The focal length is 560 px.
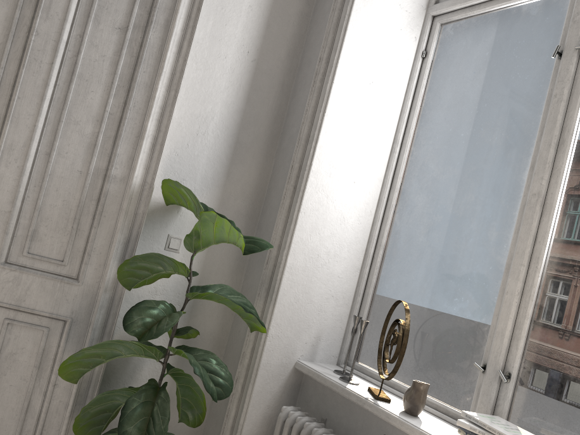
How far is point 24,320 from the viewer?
2.55 m

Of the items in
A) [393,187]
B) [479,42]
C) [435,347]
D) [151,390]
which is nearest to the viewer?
[151,390]

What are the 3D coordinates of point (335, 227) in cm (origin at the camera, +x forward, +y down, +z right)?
(281, 5, 23)

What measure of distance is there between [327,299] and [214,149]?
3.10ft

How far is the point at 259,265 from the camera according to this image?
9.43 feet

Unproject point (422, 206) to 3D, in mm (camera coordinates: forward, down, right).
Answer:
(2742, -52, 646)

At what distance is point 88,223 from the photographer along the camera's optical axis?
2.61 metres

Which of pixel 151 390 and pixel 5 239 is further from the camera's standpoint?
pixel 5 239

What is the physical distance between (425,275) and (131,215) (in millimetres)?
1404

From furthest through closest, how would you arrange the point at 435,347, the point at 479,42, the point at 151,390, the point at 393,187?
the point at 393,187 → the point at 479,42 → the point at 435,347 → the point at 151,390

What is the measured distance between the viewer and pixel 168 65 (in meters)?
2.66

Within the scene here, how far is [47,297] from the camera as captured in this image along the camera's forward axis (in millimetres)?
2553

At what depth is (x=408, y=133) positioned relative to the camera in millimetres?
2927

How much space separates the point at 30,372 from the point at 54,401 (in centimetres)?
17

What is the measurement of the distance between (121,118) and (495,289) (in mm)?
1832

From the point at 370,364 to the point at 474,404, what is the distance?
641 millimetres

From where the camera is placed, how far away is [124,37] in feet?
8.70

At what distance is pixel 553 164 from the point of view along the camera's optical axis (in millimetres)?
2197

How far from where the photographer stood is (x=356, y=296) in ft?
9.52

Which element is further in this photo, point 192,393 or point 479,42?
point 479,42

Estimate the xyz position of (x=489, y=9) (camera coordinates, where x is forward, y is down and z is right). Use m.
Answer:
(2.69, -0.99, 0.94)

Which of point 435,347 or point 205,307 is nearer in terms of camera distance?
point 435,347

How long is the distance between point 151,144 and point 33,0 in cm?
84
